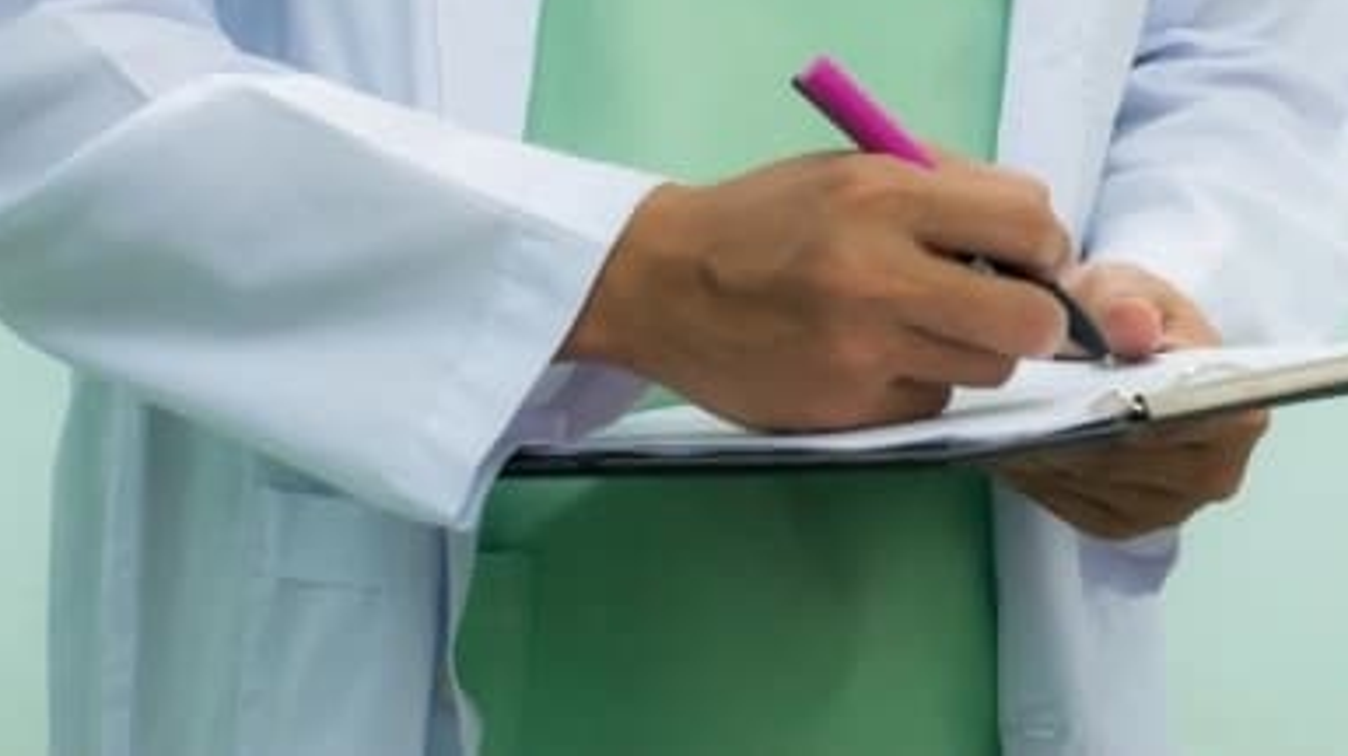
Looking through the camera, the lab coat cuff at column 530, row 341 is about 1.48 metres away.
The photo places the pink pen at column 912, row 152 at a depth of 1.50 metres.
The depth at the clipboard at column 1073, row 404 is 1.45 metres.
